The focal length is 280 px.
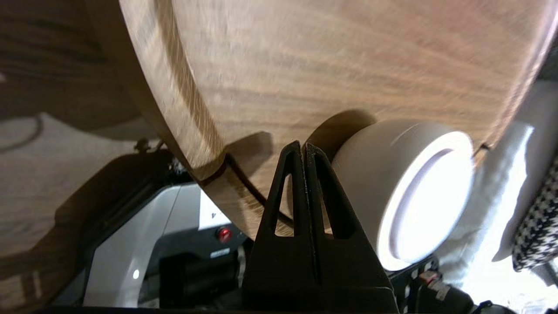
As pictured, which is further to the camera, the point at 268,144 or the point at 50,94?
the point at 50,94

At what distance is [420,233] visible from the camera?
0.14m

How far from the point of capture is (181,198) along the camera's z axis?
0.51m

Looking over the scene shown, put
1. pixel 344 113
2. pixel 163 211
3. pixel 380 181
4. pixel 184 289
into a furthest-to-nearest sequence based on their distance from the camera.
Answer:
1. pixel 184 289
2. pixel 163 211
3. pixel 344 113
4. pixel 380 181

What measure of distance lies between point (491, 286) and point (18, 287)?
3.583 feet

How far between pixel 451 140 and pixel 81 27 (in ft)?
2.46

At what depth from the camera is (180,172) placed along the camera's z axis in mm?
535

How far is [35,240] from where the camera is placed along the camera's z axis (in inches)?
25.60

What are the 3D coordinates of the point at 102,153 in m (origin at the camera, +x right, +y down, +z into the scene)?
(-0.422, -0.014, 0.678)

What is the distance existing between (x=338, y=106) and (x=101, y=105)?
0.67 meters

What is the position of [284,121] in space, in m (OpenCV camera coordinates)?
(0.003, -0.019, 0.139)

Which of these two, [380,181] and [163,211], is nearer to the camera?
[380,181]

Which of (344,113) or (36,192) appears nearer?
(344,113)

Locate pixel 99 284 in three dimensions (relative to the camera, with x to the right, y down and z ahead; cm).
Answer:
(-31.0, 21.7, 48.7)

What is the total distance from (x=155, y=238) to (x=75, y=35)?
472 mm

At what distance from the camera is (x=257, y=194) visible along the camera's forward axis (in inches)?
5.57

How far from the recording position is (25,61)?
569 mm

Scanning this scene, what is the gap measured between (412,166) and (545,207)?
64.3cm

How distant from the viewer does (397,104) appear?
189mm

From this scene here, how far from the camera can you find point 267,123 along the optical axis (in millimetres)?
133

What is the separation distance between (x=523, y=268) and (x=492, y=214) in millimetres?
149

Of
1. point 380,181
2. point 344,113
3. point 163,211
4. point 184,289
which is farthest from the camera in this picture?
point 184,289

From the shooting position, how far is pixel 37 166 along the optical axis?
61.5 centimetres
